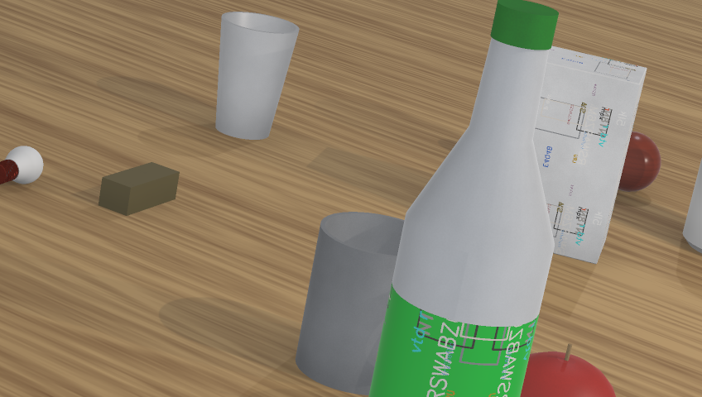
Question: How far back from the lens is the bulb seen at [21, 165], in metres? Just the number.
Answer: 1.36

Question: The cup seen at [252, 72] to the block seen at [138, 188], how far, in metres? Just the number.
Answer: 0.25

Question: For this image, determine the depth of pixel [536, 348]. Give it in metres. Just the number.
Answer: 1.25

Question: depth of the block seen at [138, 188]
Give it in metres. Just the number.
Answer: 1.36

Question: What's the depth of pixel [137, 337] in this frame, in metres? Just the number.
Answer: 1.14

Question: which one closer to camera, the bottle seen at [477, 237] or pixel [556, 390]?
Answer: bottle seen at [477, 237]

